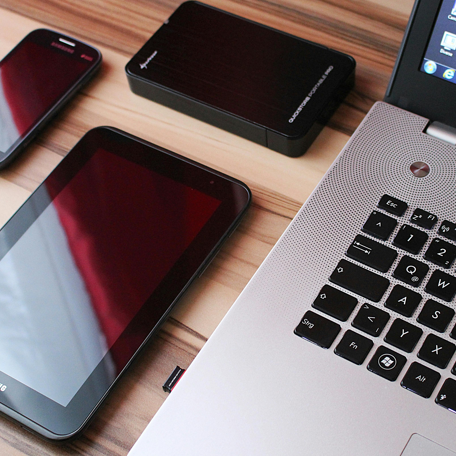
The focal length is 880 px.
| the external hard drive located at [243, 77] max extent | 0.120 metres |
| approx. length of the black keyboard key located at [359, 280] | 0.028 metres |
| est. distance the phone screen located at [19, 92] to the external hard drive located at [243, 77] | 0.134 metres |
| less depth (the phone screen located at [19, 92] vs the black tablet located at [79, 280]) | the black tablet |
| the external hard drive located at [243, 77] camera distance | 0.512 metres |
